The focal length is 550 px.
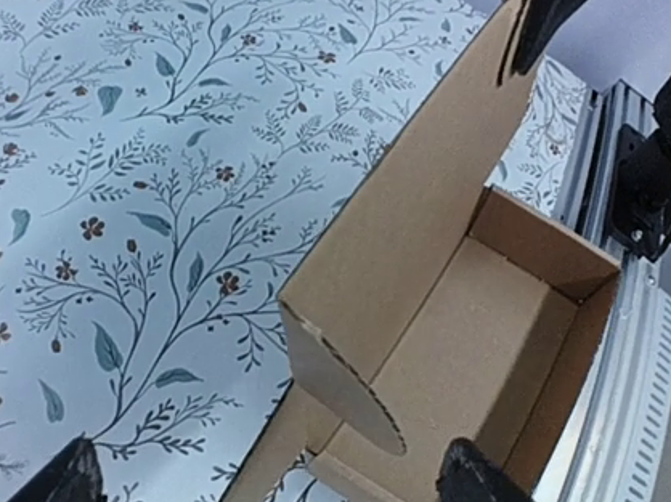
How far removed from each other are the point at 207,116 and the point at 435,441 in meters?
0.29

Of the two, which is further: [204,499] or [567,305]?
[567,305]

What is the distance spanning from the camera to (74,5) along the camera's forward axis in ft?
1.41

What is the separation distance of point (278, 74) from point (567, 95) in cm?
36.4

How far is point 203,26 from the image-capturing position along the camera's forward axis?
0.47 meters

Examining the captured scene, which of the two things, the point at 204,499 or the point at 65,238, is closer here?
the point at 204,499

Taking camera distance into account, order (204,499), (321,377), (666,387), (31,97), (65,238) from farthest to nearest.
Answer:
1. (666,387)
2. (31,97)
3. (65,238)
4. (204,499)
5. (321,377)

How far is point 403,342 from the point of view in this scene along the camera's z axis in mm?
306

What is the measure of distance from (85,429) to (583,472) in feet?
1.09

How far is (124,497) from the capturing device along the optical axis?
25.9 cm

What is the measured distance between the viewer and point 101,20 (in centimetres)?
43.1

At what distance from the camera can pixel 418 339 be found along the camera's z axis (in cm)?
30.8

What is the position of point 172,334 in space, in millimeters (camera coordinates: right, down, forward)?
(-96, 51, 316)

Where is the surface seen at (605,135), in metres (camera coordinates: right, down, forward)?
(0.330, -0.130, 0.599)

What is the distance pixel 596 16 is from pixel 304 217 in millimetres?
540

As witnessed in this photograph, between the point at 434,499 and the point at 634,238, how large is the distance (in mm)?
357

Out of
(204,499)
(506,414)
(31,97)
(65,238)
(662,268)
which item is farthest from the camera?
(662,268)

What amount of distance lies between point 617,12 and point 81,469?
773mm

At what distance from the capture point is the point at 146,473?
0.885 feet

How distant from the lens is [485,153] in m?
0.25

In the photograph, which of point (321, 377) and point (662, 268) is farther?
point (662, 268)

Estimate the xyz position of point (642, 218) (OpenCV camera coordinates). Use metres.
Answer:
(0.316, -0.025, 0.504)

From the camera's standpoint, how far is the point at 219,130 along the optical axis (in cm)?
40.7
